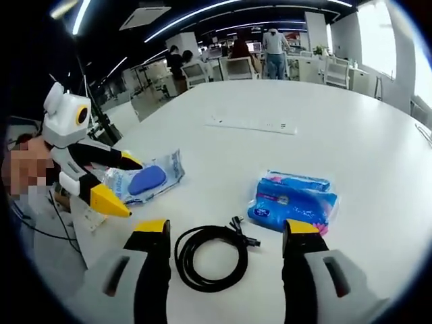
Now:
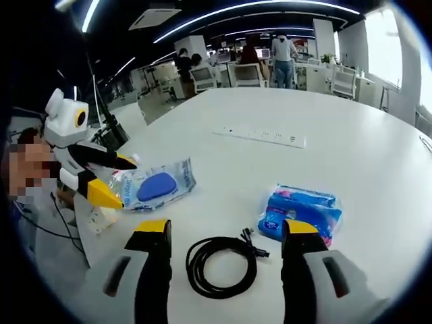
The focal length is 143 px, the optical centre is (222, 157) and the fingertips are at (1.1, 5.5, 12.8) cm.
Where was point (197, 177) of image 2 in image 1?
[186, 168]
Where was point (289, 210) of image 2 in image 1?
[281, 196]
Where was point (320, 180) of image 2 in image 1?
[313, 165]
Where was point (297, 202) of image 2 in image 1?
[288, 187]
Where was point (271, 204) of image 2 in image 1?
[261, 190]
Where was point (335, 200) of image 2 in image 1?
[330, 185]
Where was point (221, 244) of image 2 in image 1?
[209, 234]
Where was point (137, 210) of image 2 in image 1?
[128, 204]
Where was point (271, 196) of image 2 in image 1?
[260, 181]
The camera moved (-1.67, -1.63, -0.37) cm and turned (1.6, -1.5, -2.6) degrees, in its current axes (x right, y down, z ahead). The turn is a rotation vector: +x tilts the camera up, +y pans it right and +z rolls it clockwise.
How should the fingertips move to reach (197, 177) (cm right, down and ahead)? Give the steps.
Same point in image 1: (186, 168)
Lens distortion: small
Corrected for the turn = (186, 168) rotated by (-1.6, 1.5, 2.6) degrees = (189, 170)
Shift in x = 189 - 197 = -8 px, too small to triangulate
Depth by eye ≈ 32.9 cm
Right of the camera ≈ -5.9 cm
Down from the camera ≈ 4.7 cm
From the fingertips = (right, down, depth) - fingertips = (-5.9, 4.7, 32.9) - (1.1, 5.5, 12.8) = (-7.0, -0.8, 20.1) cm
Would closing now pinch that exact spot? no
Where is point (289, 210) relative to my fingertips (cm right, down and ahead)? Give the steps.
Same point in image 1: (281, 196)
Lens distortion: too large to triangulate
Depth by eye ≈ 20.4 cm
Right of the camera ≈ 10.9 cm
Down from the camera ≈ 8.6 cm
From the fingertips = (right, down, depth) - fingertips = (10.9, 8.6, 20.4) - (1.1, 5.5, 12.8) = (9.8, 3.1, 7.6) cm
Would closing now pinch that exact spot? no
